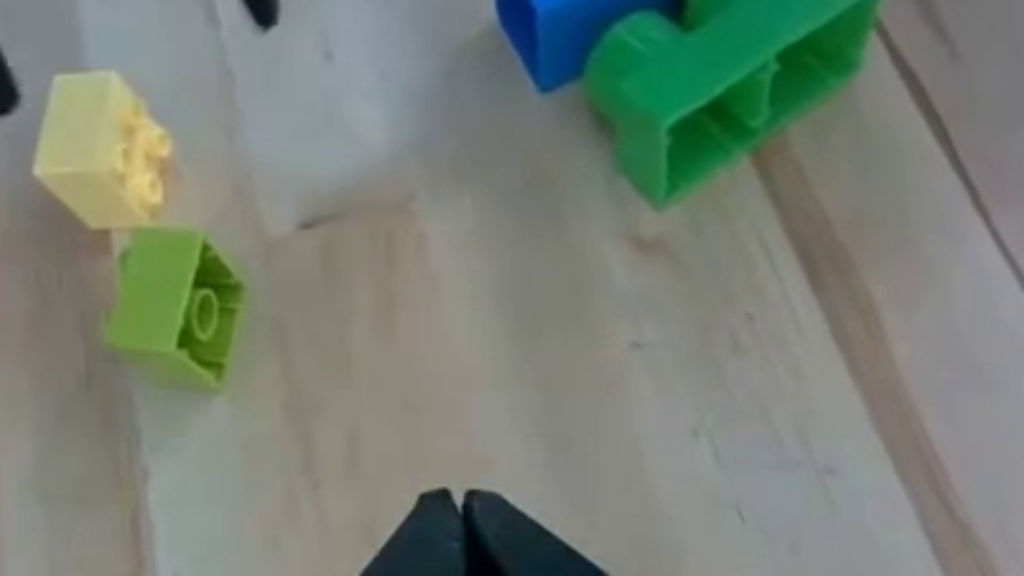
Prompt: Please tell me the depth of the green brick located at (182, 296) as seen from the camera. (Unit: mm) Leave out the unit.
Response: 201

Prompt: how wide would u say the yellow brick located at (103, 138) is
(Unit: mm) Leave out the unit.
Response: 36

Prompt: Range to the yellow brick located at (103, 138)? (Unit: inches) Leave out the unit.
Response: 8.7

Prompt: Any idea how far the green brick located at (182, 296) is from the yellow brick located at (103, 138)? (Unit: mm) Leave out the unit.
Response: 56

